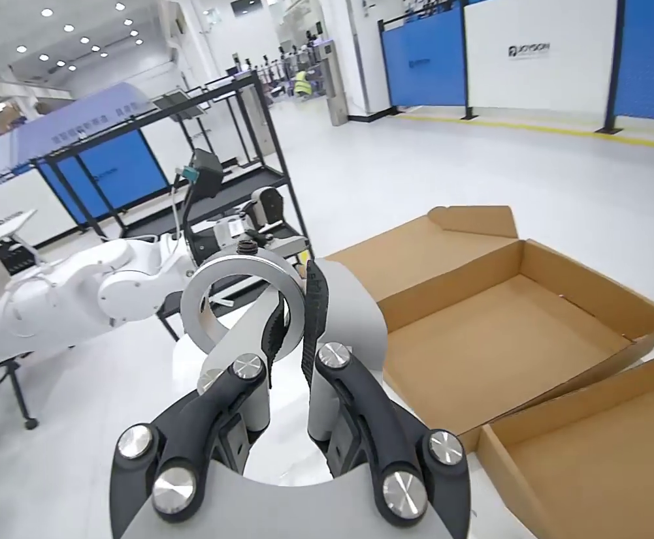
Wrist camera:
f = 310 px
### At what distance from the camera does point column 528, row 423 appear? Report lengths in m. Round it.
Somewhere near 0.33 meters.

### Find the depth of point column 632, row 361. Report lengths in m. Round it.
Somewhere near 0.34 meters.

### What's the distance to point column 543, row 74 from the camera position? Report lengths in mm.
The depth is 2728 millimeters.

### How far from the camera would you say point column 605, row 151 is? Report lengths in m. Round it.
Estimated at 2.18 meters.

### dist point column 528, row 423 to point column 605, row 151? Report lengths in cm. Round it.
approx 271 centimeters

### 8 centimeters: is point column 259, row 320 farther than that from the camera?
yes

